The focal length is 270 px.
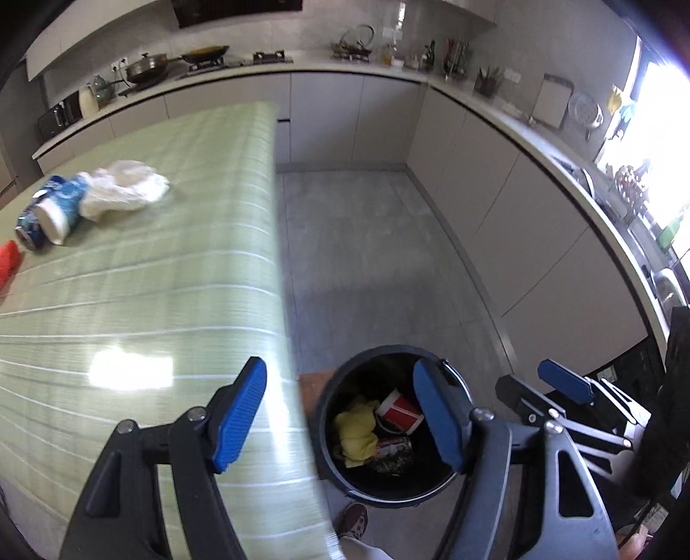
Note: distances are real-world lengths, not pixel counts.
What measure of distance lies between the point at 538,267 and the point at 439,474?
0.941 m

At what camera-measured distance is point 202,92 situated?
3.376 feet

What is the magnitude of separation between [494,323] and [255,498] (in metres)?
1.366

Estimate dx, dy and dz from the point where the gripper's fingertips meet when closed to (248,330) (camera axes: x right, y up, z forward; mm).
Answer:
(-60, 10, 43)

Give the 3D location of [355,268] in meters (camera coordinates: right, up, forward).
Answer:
(0.095, 0.127, 1.298)

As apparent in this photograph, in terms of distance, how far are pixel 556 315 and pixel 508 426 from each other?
107.6cm

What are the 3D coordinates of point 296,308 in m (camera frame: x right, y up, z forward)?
(-0.175, -0.064, 1.152)

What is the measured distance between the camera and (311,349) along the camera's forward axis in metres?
1.055

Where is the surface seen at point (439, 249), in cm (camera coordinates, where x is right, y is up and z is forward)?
(59.8, 26.2, 143.3)

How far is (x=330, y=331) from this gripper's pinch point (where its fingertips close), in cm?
98.3

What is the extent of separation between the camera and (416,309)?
119.8 centimetres

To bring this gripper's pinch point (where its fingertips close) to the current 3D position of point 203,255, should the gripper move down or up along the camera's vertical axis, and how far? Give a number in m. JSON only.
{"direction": "up", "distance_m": 0.068}

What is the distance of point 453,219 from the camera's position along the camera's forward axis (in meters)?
1.392

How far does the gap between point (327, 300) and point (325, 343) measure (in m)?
0.209

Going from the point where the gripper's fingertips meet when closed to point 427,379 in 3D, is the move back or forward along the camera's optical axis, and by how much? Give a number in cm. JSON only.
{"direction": "back", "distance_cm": 3.2}

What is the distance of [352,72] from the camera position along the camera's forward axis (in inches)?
44.81

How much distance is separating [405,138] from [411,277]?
41.81 inches

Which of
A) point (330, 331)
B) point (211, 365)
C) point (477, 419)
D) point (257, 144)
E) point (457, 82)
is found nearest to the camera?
point (477, 419)

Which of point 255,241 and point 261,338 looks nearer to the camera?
point 261,338

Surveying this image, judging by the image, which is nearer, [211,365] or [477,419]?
[477,419]

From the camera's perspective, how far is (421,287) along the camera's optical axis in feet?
4.172

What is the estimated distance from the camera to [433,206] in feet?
5.149

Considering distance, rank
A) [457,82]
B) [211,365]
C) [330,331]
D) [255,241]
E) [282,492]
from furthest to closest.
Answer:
[457,82]
[330,331]
[255,241]
[211,365]
[282,492]

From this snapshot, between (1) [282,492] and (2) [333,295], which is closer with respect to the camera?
(1) [282,492]

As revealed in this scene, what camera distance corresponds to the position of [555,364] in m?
0.157

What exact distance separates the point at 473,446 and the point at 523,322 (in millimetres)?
1211

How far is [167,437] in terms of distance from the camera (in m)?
0.064
